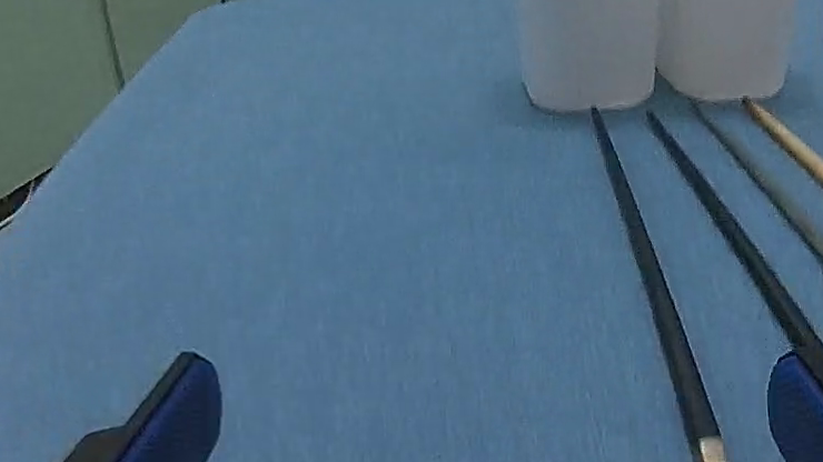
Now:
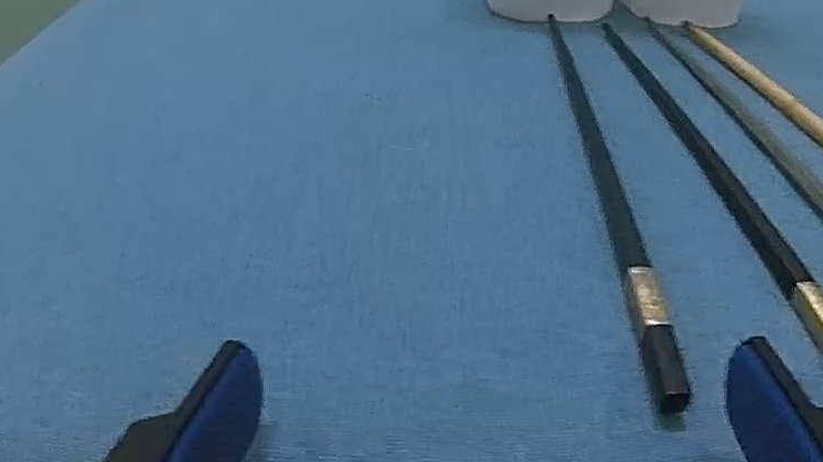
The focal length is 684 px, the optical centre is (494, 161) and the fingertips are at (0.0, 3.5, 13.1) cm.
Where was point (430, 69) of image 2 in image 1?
[476, 187]
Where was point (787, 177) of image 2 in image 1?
out of view
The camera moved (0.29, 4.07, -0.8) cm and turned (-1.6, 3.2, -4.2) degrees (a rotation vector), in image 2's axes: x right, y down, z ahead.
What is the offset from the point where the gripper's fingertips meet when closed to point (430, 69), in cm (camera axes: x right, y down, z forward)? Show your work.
Match in image 1: (476, 187)
Lens distortion: small
Corrected for the turn = (476, 187) rotated by (1.6, -3.2, 4.2) degrees = (437, 165)
Disparity in y = 165 - 69 = 96 px
Pixels from centre = 165 - 161 = 4 px
Depth = (focal length × move down - pixels from centre × move ahead) / disparity = (684 × 4.07 - 4 × (-0.8)) / 96 = (2783.88 - (-3.2)) / 96 = 2787.08 / 96 = 29.0 cm
Right of the camera = (x - centre x) × depth / focal length = (430 - 494) × 29.0 / 684 = -2.7 cm
Down from the camera = (y - centre y) × depth / focal length = (69 - 161) × 29.0 / 684 = -3.9 cm
Offset = (right, down, depth) - fingertips = (-2.7, -3.9, 29.0) - (0.0, 3.5, 13.1) = (-2.7, -7.4, 15.9) cm
If I closed now, would that point be between the fingertips? no
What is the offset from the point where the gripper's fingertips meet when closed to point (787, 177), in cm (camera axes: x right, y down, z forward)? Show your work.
Match in image 1: out of view, so can't triangulate
Depth ≈ 21.7 cm
Right of the camera ≈ 10.0 cm
Down from the camera ≈ 0.5 cm
Offset = (right, down, depth) - fingertips = (10.0, 0.5, 21.7) - (0.0, 3.5, 13.1) = (10.0, -3.0, 8.6) cm
If I closed now, would that point be between the fingertips? no
